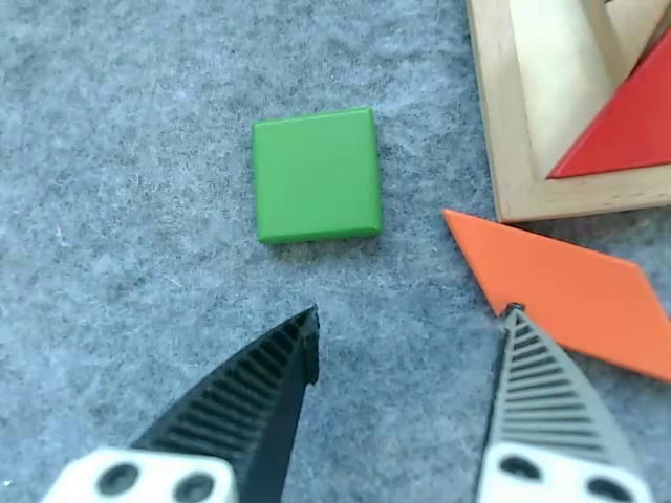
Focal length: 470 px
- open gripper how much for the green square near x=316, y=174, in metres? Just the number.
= 0.035
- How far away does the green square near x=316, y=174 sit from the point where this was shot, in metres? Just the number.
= 0.129
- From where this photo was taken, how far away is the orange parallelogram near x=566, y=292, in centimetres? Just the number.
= 11.7
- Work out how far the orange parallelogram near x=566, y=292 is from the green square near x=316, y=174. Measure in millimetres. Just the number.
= 71
